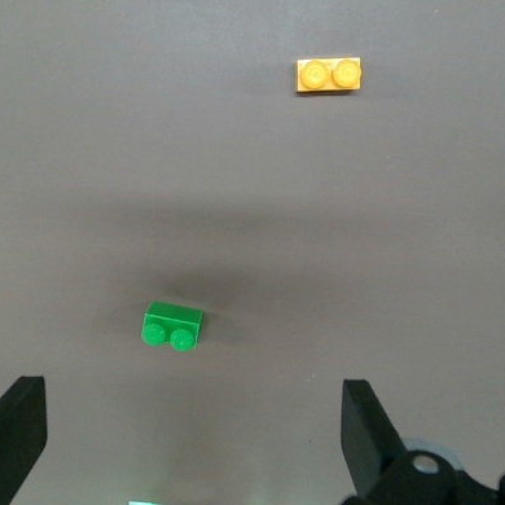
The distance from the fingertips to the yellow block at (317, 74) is 38.6 centimetres.
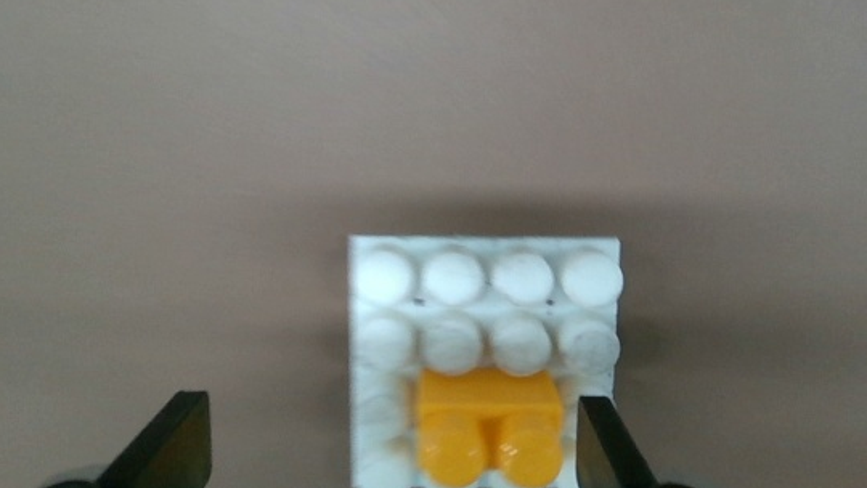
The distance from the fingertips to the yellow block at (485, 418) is 11.1 centimetres.
